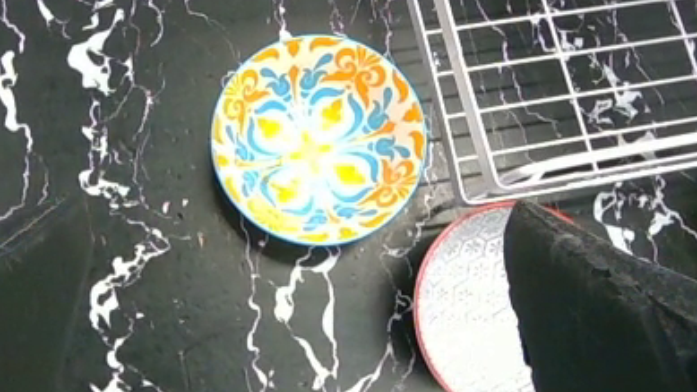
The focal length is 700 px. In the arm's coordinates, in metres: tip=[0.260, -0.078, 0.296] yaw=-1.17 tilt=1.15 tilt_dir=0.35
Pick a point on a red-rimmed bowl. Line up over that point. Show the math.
Red-rimmed bowl: at (477, 314)
Going straight down, the gripper lands at: (247, 280)
Error right in the image ≈ 0.137 m
Error up in the image ≈ -0.019 m
Image right, in the arm's axes = (cos(yaw), sin(yaw)) = (cos(-1.17), sin(-1.17)) = (0.390, -0.921)
Image up, in the arm's axes = (-sin(yaw), cos(yaw)) = (0.921, 0.390)
Move = error right × image right + error up × image up = 0.137 × (0.390, -0.921) + (-0.019) × (0.921, 0.390) = (0.036, -0.134) m
Target = tip + move = (0.260, -0.078) + (0.036, -0.134) = (0.296, -0.212) m
Distance to move = √(0.036² + (-0.134)²) = 0.139 m
Already lined up (within 0.02 m)? 0.139 ≥ 0.02, so no
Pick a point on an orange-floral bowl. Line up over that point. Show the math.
Orange-floral bowl: at (319, 140)
Going straight down, the gripper lands at: (247, 280)
Error right in the image ≈ 0.042 m
Error up in the image ≈ 0.084 m
Image right, in the arm's axes = (cos(yaw), sin(yaw)) = (cos(-1.17), sin(-1.17)) = (0.390, -0.921)
Image up, in the arm's axes = (-sin(yaw), cos(yaw)) = (0.921, 0.390)
Move = error right × image right + error up × image up = 0.042 × (0.390, -0.921) + 0.084 × (0.921, 0.390) = (0.094, -0.006) m
Target = tip + move = (0.260, -0.078) + (0.094, -0.006) = (0.354, -0.084) m
Distance to move = √(0.094² + (-0.006)²) = 0.094 m
Already lined up (within 0.02 m)? 0.094 ≥ 0.02, so no
